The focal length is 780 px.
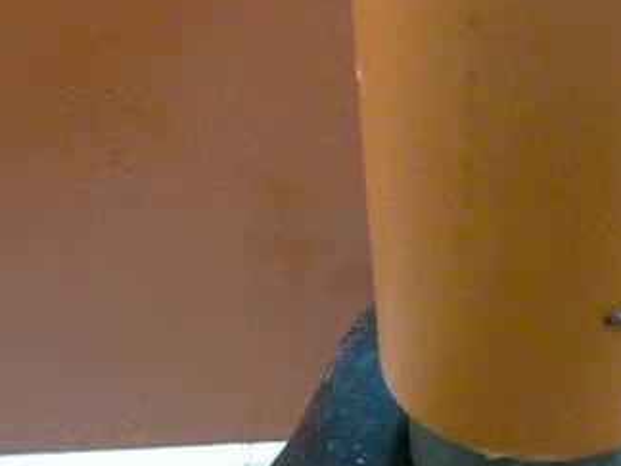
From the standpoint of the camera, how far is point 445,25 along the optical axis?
52 millimetres

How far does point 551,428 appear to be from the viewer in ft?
0.175

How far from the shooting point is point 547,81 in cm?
4.9

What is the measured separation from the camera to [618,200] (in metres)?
0.052

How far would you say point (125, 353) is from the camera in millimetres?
947

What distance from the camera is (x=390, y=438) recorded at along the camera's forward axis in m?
0.066

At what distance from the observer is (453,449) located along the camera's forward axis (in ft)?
0.191

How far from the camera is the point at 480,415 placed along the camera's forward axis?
55mm

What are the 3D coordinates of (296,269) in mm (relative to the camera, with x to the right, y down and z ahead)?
(-14, 40, 851)

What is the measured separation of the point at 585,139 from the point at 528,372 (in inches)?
0.66

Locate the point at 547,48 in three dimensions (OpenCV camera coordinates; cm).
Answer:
(1.5, -1.2, 4.8)

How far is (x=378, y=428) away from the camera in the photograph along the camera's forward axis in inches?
2.63

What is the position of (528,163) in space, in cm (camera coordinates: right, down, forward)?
(1.5, -0.5, 5.2)
